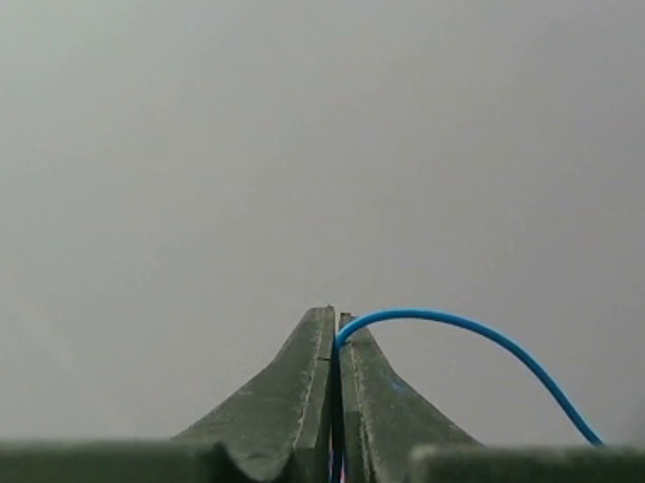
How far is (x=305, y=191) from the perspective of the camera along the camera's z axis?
0.624 metres

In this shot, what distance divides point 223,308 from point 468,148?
0.273 m

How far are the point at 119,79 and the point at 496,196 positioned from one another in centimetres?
36.9

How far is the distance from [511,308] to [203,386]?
0.293 m

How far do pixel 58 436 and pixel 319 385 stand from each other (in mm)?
578

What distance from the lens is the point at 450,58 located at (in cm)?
63.4

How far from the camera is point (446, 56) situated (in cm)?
63.5

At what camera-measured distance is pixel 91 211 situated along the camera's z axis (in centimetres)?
61.9

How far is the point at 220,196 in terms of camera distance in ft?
2.041

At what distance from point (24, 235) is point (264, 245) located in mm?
219

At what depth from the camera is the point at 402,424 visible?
3.31 inches

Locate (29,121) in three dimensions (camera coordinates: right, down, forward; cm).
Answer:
(-27.0, -11.1, 62.4)

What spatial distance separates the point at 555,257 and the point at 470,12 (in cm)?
24.8

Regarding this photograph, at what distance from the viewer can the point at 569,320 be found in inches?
24.39

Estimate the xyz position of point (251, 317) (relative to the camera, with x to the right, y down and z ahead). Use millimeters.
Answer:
(-65, 69, 614)

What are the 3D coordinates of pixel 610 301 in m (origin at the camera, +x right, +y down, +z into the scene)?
(0.273, 0.057, 0.621)

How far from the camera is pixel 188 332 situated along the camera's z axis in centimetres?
61.2

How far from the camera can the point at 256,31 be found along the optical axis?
63.4 centimetres
